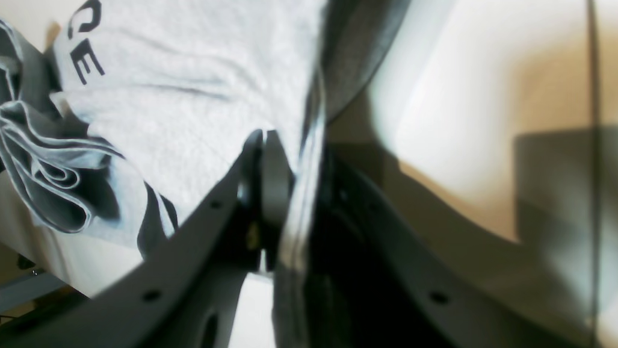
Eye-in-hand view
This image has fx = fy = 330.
<question>For my depth test, please say which of the T-shirt @ (197, 53) and point (340, 122) is the farther object.</question>
<answer>The T-shirt @ (197, 53) is further away.</answer>
<question>Please report the distance between the lens and point (222, 77).</question>
<answer>Roughly 0.14 meters.</answer>
<question>Hey, which is nearer the camera, point (615, 166) or point (373, 146)?</question>
<answer>It looks like point (615, 166) is nearer.</answer>
